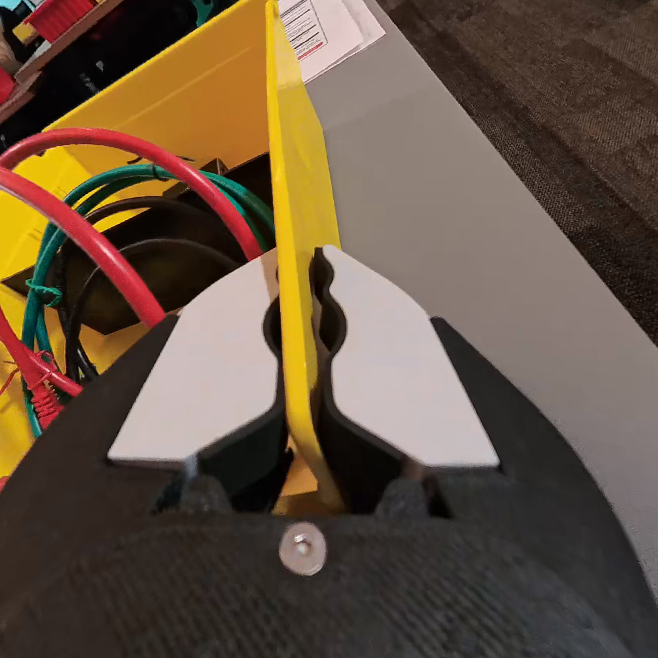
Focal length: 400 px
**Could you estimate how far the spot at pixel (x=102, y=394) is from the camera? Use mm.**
75 millimeters

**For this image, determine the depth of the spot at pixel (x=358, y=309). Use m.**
0.100 meters

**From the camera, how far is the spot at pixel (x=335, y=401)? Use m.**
0.078 meters

